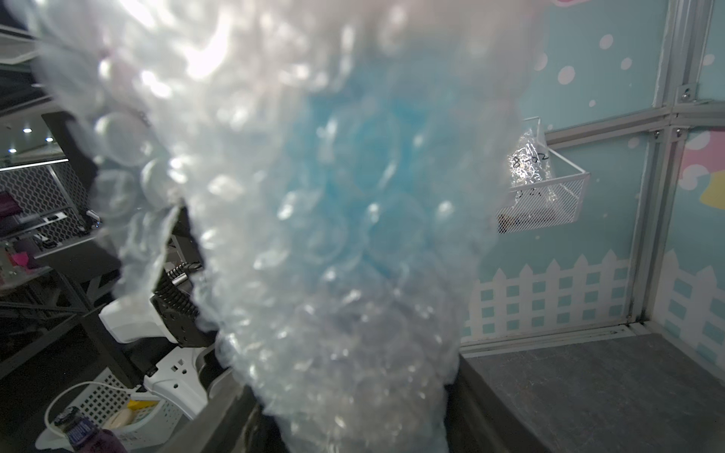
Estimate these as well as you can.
[request] Find the distance between pixel (548, 293) and the camera.
[reply] about 0.614m
[request] How far do you reckon pixel (573, 288) is from pixel (565, 263)?
[reply] about 0.074m
[request] Is pixel (583, 83) nearer the camera than pixel (625, 223), or is it the reverse?
[reply] pixel (583, 83)
